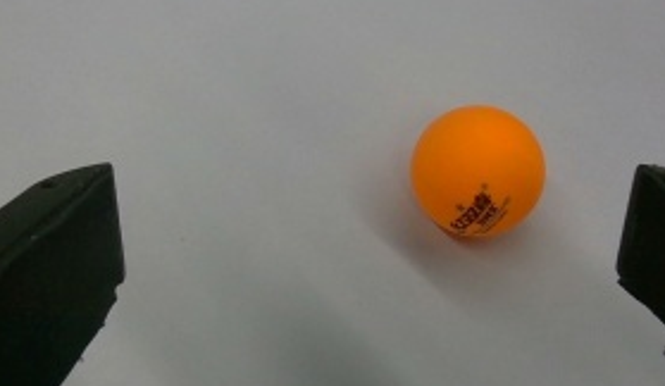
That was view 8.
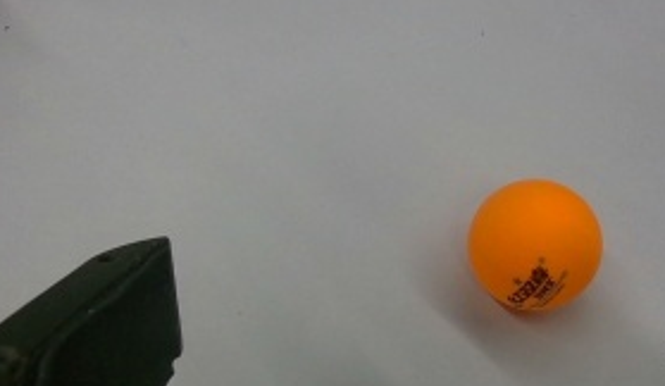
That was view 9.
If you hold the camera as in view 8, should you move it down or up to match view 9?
Up.
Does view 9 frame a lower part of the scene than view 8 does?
No.
